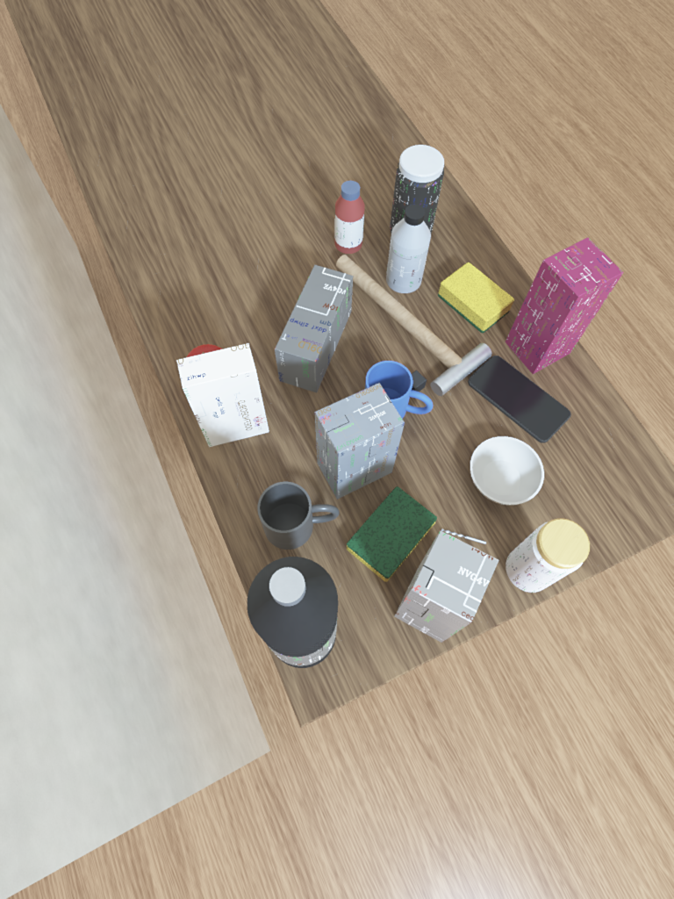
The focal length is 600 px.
The photo places the point at (634, 591) at a depth of 1654 mm.
Comparing the box at pixel (357, 440) and the bottle at pixel (408, 251), the smaller distance from the camera belongs to the box.
The point at (210, 430) has a depth from the camera of 849 mm.
